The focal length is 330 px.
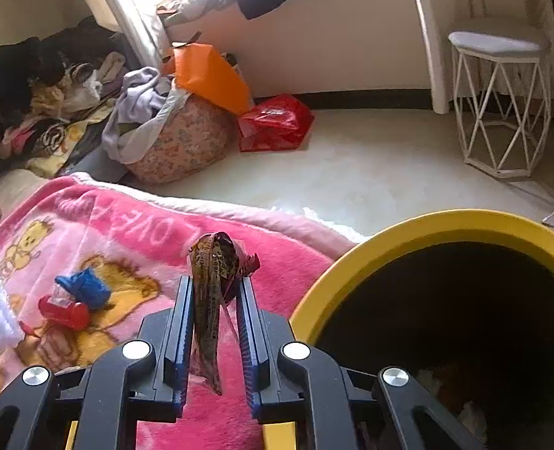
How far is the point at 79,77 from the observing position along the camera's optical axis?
4.428ft

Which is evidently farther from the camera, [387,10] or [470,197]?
[387,10]

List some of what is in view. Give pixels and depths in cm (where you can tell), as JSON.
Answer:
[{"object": "yellow bin", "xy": [458, 224], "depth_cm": 24.6}, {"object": "red bag", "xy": [274, 123], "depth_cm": 138.9}, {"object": "white wire stool", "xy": [500, 96]}, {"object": "brown snack wrapper", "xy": [215, 278], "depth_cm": 10.7}, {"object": "orange bag", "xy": [213, 75], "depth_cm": 134.3}]

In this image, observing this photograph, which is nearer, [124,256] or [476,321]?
[476,321]

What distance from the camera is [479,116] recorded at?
792 mm

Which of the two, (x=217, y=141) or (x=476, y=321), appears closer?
(x=476, y=321)

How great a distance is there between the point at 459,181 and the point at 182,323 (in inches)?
42.12

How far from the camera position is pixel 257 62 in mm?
1480

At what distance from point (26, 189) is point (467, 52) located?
4.838 ft

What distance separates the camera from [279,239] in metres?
0.34

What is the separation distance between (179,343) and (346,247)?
26.9cm

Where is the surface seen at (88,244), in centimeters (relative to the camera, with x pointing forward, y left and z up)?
(41.6, 26.9, -3.1)

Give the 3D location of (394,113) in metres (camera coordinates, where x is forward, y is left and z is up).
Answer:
(1.323, -0.536, 0.473)

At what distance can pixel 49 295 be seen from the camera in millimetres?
379

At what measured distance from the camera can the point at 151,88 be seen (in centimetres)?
134.0

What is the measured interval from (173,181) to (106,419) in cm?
155.1

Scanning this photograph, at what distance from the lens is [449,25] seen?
2.626 ft

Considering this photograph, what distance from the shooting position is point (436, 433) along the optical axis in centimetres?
5.7
